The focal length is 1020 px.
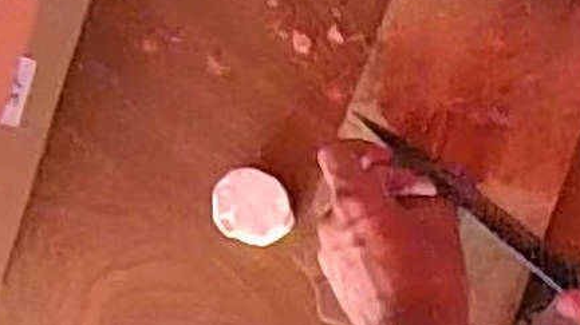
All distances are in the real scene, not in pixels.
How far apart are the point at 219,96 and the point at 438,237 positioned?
18.7 centimetres

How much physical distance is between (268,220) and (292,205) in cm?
2.0

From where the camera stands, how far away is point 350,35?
0.644m

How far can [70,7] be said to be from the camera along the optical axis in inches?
25.93

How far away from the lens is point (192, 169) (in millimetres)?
647

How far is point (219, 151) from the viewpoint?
2.120ft

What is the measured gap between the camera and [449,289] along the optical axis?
514mm

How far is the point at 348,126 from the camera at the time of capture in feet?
2.023

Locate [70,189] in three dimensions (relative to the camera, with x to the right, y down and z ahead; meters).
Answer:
(-0.135, 0.016, 0.665)

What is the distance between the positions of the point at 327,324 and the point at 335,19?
0.190 metres

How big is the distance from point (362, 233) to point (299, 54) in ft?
0.555

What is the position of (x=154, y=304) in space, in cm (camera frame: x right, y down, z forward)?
(-8.1, 8.6, 64.5)

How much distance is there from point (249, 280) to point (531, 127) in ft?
0.629

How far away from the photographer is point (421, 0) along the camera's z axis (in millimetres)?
617

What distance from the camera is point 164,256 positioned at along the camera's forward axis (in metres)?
0.647

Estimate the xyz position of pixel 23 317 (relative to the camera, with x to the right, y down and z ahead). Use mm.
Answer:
(-161, 94, 659)

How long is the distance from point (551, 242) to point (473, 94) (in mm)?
100

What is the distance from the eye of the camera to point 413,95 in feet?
2.014
